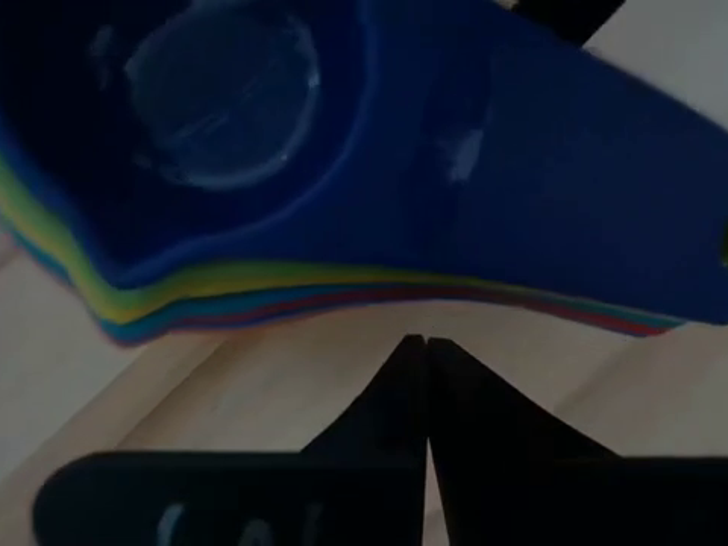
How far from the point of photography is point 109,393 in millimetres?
144

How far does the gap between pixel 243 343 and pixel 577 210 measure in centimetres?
10.3

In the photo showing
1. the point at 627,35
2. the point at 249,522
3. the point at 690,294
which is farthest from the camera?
the point at 627,35

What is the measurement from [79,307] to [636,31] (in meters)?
0.181

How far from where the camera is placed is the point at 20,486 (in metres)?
0.145

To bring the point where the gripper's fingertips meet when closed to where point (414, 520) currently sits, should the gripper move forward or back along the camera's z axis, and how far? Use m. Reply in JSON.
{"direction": "back", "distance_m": 0.073}

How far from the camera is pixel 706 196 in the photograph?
7.8cm

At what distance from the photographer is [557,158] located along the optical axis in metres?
0.069

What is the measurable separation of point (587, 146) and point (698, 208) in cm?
2.5

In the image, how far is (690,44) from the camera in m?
0.142

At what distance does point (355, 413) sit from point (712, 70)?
153 millimetres

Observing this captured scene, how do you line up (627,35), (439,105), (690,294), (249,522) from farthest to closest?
1. (627,35)
2. (690,294)
3. (439,105)
4. (249,522)

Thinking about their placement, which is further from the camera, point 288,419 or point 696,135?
point 288,419

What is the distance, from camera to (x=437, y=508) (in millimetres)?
149

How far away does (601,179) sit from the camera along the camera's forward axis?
0.235ft

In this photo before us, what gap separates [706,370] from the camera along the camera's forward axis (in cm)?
14.9

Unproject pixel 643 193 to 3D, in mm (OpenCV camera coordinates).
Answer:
(44, -12, 74)

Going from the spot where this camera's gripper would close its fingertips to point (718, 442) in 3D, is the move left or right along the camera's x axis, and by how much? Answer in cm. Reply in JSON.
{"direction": "right", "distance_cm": 9.9}

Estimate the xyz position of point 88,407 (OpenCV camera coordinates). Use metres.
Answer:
(-0.079, 0.039, 0.144)

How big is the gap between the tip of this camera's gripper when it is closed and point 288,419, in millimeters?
58

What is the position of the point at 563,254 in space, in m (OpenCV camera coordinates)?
(0.030, -0.003, 0.073)

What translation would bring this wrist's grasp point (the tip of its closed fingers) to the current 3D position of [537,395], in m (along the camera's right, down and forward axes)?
(0.038, 0.017, 0.039)

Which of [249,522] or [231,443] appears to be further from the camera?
[231,443]

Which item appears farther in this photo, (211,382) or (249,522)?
(211,382)

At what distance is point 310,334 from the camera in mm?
144

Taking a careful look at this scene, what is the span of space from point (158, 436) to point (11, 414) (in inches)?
1.64

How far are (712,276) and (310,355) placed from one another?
0.102m
